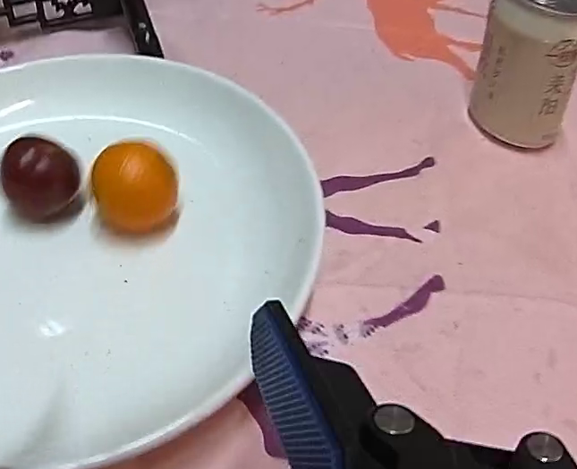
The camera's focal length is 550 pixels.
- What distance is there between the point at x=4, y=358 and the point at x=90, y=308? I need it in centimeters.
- about 4.2 cm
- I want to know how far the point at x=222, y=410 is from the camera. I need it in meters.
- about 0.201 m
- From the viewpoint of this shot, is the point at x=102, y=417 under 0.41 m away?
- yes
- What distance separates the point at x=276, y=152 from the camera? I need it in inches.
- about 10.3 in
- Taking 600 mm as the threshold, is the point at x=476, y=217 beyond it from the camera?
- no
